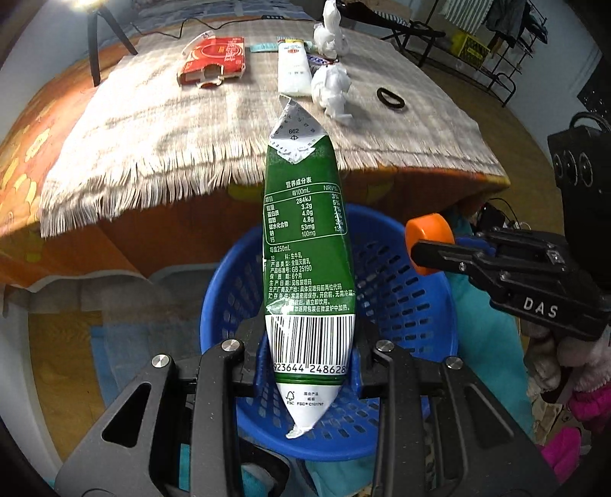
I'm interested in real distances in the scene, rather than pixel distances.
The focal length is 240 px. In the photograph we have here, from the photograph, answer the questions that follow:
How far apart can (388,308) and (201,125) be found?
1.087 feet

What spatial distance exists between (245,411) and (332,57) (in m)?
0.462

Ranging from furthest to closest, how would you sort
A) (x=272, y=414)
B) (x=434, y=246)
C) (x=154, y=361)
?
(x=272, y=414), (x=434, y=246), (x=154, y=361)

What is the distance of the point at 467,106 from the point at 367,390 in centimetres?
187.5

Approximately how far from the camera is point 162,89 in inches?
7.91

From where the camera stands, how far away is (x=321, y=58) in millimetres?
264

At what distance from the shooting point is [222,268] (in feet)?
0.622

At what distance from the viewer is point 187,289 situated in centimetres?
41.0

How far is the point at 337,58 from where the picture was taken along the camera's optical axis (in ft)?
0.999

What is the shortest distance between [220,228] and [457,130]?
0.379 m

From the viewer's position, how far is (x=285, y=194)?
9.8 cm

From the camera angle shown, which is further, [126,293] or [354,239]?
[126,293]

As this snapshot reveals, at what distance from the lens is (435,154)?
243 mm

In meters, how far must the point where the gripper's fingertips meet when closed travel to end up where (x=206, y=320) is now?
0.093

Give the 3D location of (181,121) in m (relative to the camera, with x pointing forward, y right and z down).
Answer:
(0.183, -0.121, -0.117)

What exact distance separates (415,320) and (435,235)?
165mm

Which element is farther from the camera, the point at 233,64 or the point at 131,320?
the point at 131,320

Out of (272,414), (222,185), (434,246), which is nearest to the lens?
(434,246)

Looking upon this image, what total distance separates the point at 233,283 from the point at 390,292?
212mm

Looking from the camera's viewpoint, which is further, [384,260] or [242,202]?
[384,260]

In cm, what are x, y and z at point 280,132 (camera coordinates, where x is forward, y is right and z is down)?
(10.2, -1.2, -5.1)

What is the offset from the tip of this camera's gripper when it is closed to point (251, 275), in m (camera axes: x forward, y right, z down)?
(0.098, -0.054, -0.002)

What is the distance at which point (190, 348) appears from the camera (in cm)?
37.4

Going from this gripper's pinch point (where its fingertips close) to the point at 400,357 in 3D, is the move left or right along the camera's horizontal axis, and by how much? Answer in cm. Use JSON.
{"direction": "right", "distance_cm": 3.3}

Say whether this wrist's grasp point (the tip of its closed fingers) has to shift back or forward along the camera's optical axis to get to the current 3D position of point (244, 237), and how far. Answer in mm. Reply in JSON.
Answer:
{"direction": "forward", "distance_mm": 75}

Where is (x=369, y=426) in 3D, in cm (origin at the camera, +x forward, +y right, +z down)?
(18.3, 6.5, 19.1)

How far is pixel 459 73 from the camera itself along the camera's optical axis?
1596mm
